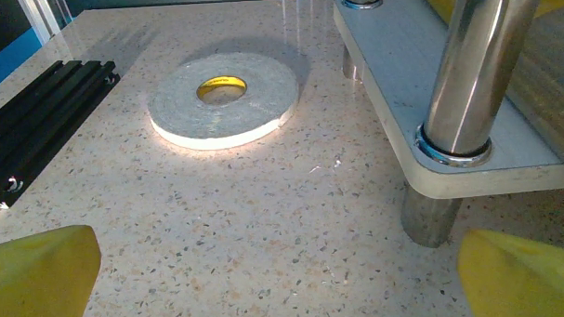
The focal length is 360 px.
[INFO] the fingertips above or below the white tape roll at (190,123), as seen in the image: Below
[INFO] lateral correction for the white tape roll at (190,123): Left
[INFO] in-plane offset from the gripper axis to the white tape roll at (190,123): Left 62 mm, down 53 mm
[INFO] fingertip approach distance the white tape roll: 165 mm
